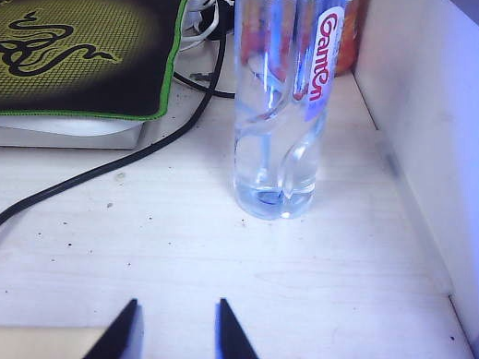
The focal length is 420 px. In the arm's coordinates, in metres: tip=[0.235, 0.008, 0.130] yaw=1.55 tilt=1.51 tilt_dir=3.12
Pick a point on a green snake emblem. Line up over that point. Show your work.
Green snake emblem: pixel (38, 50)
Spot straight below the gripper: below the image
Error right in the image ≈ -0.142 m
Error up in the image ≈ 0.261 m
Image right, in the arm's axes = (cos(yaw), sin(yaw)) = (cos(1.55), sin(1.55)) = (0.021, 1.000)
Image up, in the arm's axes = (-sin(yaw), cos(yaw)) = (-1.000, 0.021)
Move = error right × image right + error up × image up = -0.142 × (0.021, 1.000) + 0.261 × (-1.000, 0.021) = (-0.264, -0.137) m
Goal = tip + move = (0.235, 0.008) + (-0.264, -0.137) = (-0.029, -0.129) m
Distance to move = √((-0.264)² + (-0.137)²) = 0.297 m
Lined up before moving (within 0.02 m)? 0.297 ≥ 0.02, so no
